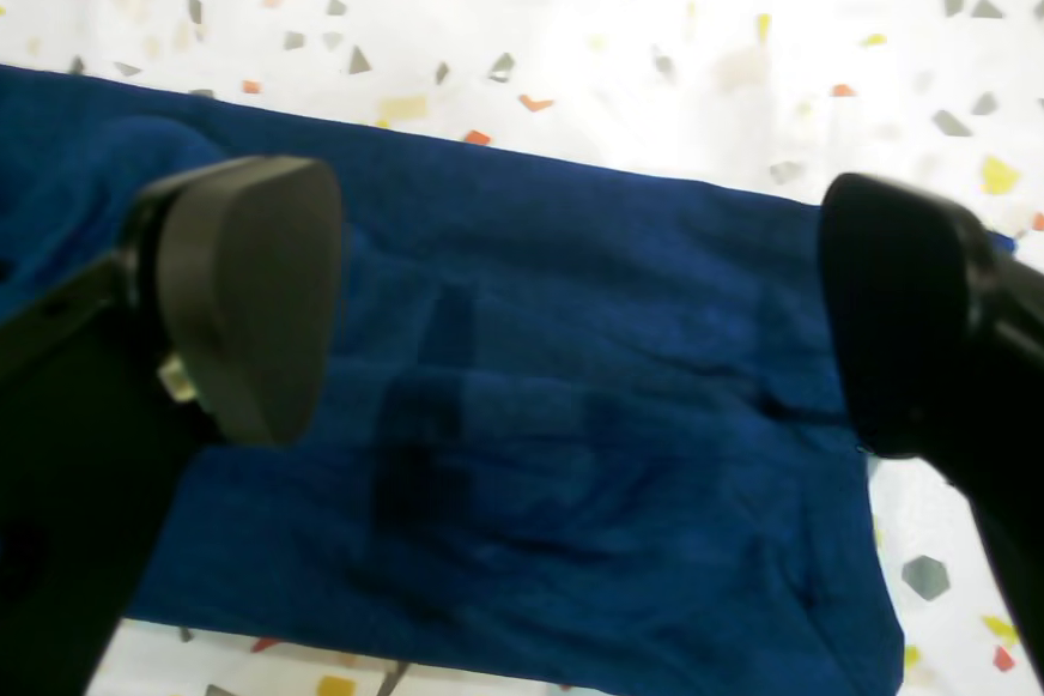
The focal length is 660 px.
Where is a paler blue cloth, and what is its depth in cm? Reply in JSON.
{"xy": [563, 506], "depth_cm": 21.8}
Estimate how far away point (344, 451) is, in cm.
22.5
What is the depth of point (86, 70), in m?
0.235
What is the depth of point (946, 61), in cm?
20.3
